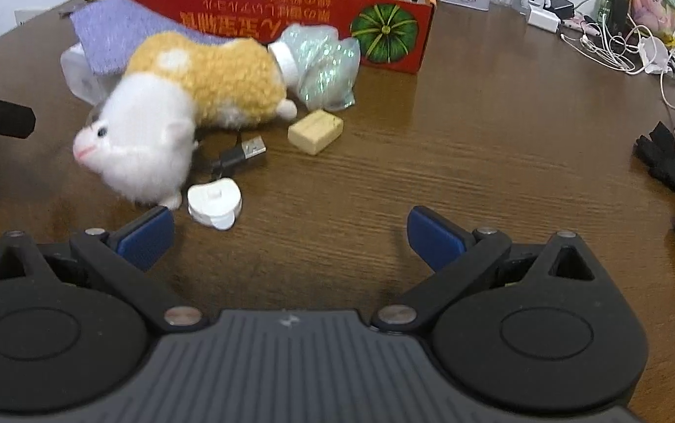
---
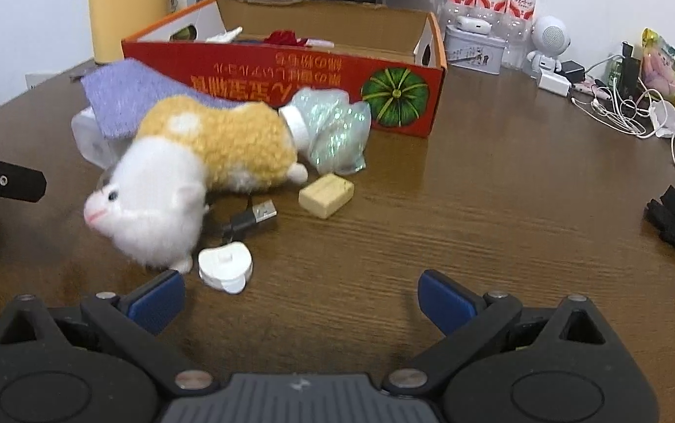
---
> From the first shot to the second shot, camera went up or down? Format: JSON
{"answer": "up"}
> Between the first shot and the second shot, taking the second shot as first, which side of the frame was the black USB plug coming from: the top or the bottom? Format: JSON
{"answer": "the bottom"}
